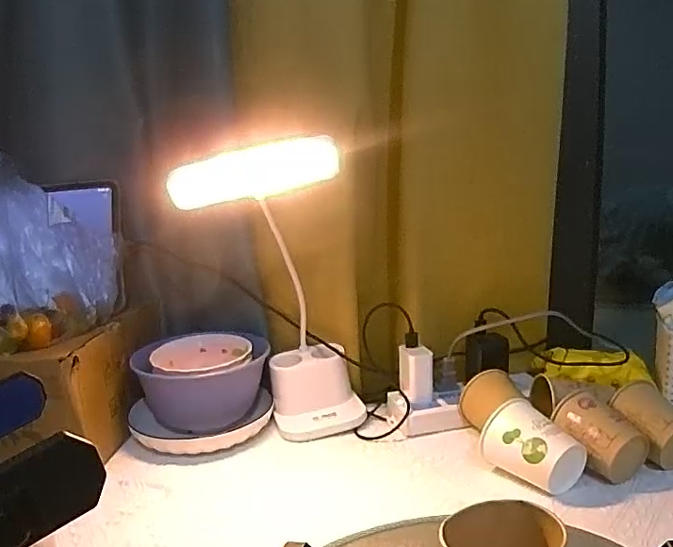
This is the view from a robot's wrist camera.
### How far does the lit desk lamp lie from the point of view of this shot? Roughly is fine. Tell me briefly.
The depth at the lit desk lamp is 0.52 meters.

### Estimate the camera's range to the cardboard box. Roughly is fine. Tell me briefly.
The cardboard box is at a depth of 0.53 meters.

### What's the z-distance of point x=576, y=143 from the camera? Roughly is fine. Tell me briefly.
Along the camera's viewing axis, point x=576, y=143 is 0.66 meters out.

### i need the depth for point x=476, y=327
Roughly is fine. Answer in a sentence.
In this image, the depth of point x=476, y=327 is roughly 0.64 meters.

